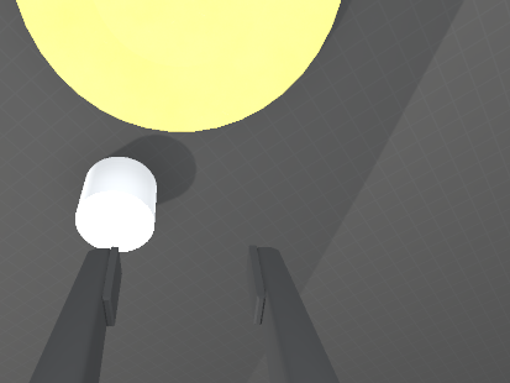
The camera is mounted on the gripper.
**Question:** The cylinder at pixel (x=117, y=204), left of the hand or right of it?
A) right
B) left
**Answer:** B)

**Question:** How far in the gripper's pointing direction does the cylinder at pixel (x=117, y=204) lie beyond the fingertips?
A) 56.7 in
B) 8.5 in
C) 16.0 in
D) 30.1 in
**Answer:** B)

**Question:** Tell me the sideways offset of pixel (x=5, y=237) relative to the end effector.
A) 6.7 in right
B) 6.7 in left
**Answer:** B)

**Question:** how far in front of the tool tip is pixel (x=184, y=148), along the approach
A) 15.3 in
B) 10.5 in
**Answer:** B)

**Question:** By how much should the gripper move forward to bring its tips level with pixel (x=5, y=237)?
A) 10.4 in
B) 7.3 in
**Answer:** A)

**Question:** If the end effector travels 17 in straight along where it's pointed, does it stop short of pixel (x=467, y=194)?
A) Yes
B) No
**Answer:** B)

